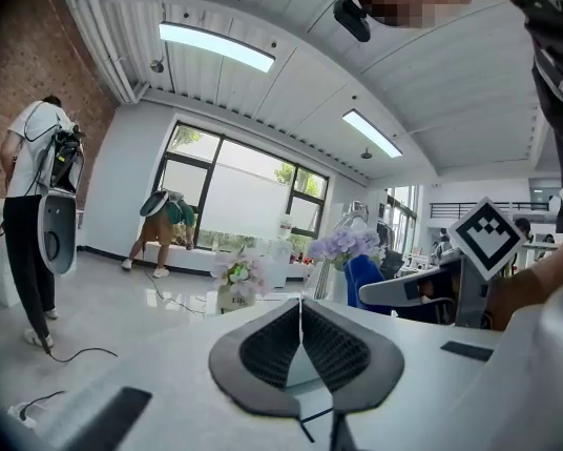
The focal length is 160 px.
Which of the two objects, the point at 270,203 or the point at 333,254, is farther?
the point at 270,203

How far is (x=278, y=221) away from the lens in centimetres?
281.7

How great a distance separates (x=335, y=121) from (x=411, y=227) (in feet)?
17.838

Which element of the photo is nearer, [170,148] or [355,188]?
[170,148]

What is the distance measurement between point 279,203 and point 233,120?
1.849m

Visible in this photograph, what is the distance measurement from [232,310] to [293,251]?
3158 millimetres

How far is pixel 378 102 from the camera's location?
1327 mm

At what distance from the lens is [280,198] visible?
132.84 inches

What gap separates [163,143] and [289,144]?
90.46 inches

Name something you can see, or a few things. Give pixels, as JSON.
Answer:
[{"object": "person", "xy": [36, 219]}]

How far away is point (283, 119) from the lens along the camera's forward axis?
246.1 cm

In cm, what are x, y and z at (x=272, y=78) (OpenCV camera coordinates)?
(-16.5, -191.8, 163.2)

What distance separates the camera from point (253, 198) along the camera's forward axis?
314.5cm

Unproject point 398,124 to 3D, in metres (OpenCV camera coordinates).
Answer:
(1.500, -1.334, 1.529)

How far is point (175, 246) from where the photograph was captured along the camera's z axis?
2.469 meters

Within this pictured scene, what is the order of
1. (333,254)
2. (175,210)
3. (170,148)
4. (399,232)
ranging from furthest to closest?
(399,232), (170,148), (175,210), (333,254)

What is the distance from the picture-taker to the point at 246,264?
1.442 ft

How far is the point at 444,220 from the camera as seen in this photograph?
14.818ft
